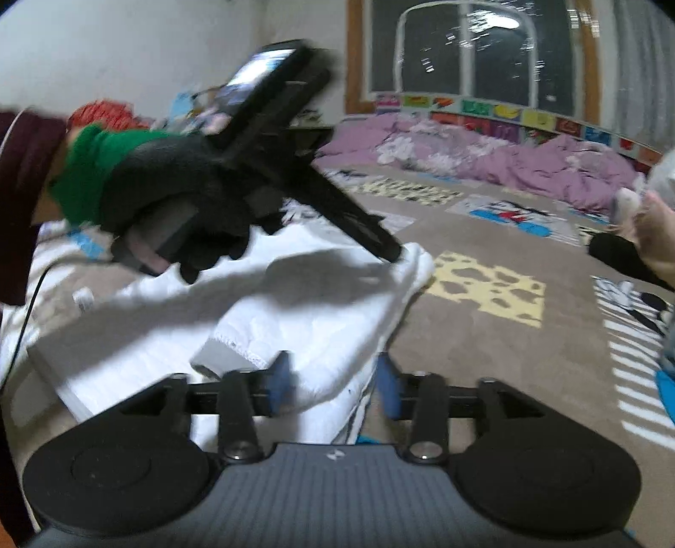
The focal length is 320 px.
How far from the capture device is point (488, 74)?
1.315 m

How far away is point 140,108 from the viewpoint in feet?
4.450

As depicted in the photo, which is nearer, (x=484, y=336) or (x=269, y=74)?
(x=269, y=74)

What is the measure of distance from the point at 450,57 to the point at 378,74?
0.479 m

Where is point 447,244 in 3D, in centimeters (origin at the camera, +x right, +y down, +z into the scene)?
(15.8, -4.3, 43.7)

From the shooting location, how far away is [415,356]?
21.6 centimetres

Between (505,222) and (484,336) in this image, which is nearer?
(484,336)

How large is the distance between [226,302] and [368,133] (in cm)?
156.9

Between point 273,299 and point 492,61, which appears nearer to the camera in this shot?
point 273,299

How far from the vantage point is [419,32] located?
4.631 ft

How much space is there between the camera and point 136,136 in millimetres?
149

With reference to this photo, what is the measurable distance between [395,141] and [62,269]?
1.455m

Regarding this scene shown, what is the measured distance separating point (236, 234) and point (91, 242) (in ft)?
1.404

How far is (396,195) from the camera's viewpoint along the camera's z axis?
0.754m

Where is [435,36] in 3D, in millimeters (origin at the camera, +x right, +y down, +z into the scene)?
(565, -1371, 1373)

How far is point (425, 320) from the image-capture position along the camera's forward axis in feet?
0.848

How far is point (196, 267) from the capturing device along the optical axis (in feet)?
0.637
